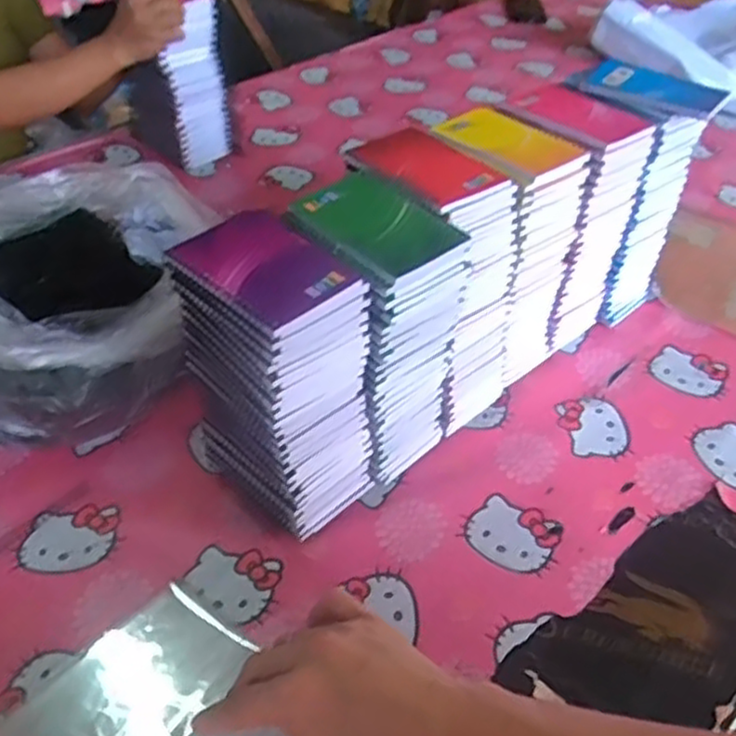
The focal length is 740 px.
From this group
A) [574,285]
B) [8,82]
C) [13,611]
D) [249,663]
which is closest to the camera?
[249,663]

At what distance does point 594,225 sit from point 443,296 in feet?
0.842

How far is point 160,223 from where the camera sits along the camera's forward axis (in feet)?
2.563

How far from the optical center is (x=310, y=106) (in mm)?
1388

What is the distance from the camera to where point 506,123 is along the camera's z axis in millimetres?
721

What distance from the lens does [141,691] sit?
0.572 m

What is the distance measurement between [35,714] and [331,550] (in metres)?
0.263

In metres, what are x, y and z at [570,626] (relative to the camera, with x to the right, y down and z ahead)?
(0.170, 0.217, 0.619)

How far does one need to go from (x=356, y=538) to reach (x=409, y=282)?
0.857ft

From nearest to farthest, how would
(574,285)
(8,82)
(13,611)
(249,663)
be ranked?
(249,663)
(13,611)
(574,285)
(8,82)

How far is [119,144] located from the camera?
1271 mm

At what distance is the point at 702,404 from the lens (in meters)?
0.821

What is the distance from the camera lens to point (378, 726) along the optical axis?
328 mm

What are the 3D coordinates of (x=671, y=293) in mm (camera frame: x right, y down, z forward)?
(460, -113, 1119)

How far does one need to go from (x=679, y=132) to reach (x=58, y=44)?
3.695 ft

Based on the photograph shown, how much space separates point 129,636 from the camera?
60.1 cm

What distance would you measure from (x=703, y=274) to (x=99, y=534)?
897 millimetres

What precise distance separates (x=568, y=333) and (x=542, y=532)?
274 mm

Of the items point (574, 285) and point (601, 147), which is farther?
point (574, 285)

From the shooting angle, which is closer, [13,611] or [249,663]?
[249,663]

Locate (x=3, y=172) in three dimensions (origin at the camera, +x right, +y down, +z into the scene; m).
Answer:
(-0.582, -0.312, 1.177)

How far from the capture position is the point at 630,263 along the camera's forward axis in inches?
34.20
